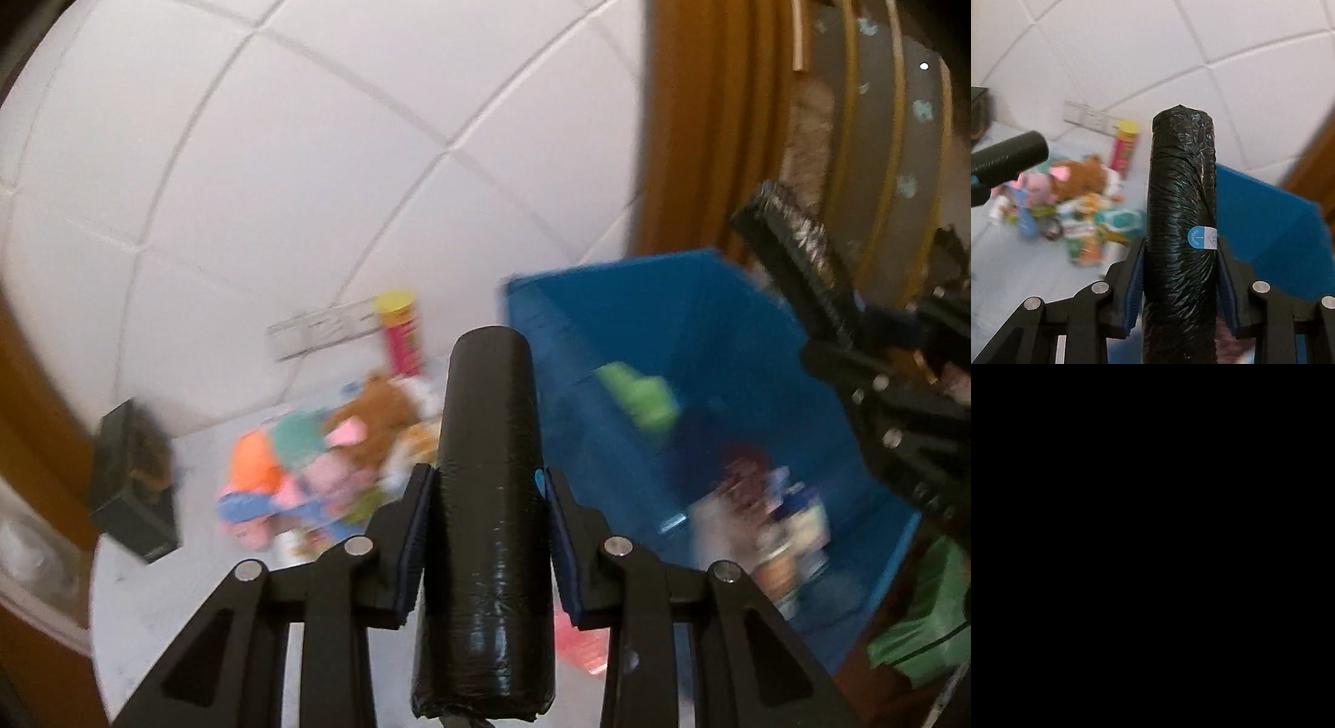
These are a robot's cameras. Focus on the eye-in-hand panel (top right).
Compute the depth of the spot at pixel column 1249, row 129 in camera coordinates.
It's roughly 27.8 inches from the lens.

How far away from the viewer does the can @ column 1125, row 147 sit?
The camera is 27.5 inches from the can @ column 1125, row 147.

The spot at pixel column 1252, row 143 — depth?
Its depth is about 29.0 inches.

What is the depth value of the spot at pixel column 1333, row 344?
It's about 1.5 inches away.

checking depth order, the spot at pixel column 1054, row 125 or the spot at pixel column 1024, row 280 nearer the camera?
The spot at pixel column 1024, row 280 is closest.

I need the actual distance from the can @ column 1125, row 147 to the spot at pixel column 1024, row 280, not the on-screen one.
Roughly 18.7 inches.

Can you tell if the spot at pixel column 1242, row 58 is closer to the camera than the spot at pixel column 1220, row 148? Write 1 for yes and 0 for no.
1

